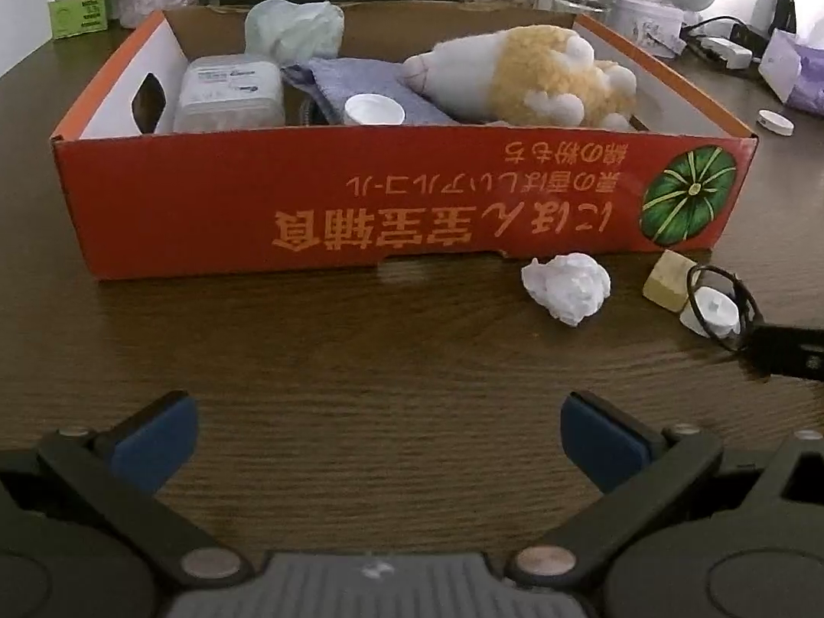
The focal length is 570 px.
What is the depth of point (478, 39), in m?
0.307
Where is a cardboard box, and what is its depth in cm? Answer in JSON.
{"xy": [293, 196], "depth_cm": 22.5}
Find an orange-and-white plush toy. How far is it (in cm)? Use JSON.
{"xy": [527, 76], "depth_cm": 27.6}
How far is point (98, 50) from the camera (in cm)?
53.0
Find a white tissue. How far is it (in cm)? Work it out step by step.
Location: (574, 286)
Endpoints: (547, 262), (597, 311)
Apparent size = sqrt((597 - 547)**2 + (311 - 262)**2) = 70 px
Real size ~ 3.0 cm
Distance from the camera = focal length * real size / apparent size = 570 * 3.0 / 70 = 24.4 cm
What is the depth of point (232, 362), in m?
0.213
